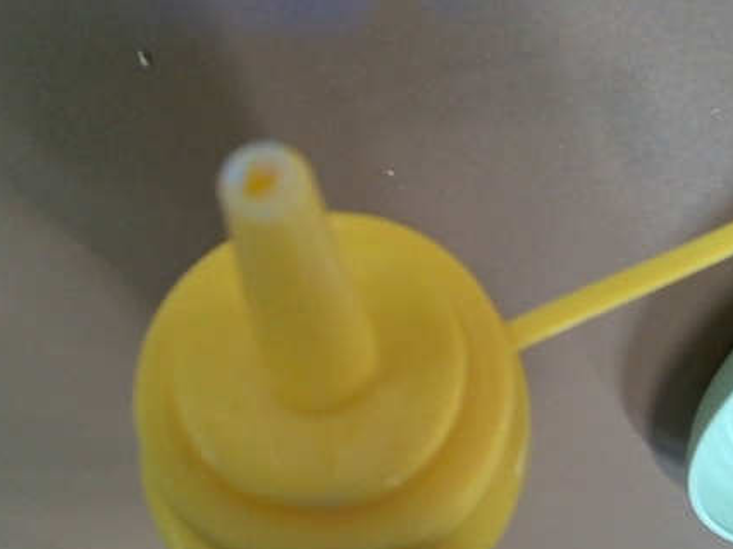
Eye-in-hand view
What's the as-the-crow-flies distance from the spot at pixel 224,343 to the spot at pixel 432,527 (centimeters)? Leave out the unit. 4.1
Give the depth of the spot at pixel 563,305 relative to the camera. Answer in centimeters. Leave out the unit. 17.8
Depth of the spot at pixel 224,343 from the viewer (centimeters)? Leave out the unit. 10.3
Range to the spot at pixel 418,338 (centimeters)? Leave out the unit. 10.3
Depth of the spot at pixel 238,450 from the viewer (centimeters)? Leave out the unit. 9.5
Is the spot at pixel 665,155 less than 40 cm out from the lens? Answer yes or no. yes
